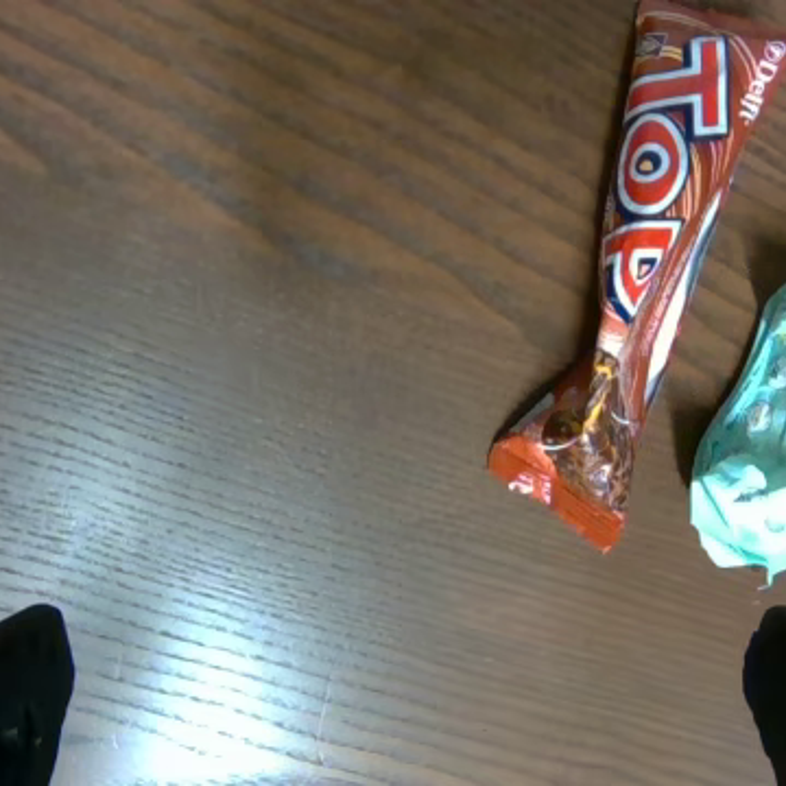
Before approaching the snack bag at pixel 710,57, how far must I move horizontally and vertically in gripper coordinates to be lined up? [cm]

Aligning the claw with the snack bag at pixel 710,57 in gripper coordinates takes 9.3 centimetres right and 7.0 centimetres up.

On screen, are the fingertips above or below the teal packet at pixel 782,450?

In the 2D image, the fingertips are below the teal packet at pixel 782,450.

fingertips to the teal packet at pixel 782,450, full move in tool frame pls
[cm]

It's 12.9 centimetres right, 5.2 centimetres down and 13.9 centimetres forward.

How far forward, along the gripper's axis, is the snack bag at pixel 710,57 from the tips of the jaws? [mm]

Around 167 millimetres to go.

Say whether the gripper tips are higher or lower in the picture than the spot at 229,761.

In the picture, the gripper tips appear higher than the spot at 229,761.

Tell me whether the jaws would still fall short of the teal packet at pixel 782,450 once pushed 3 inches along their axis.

Yes

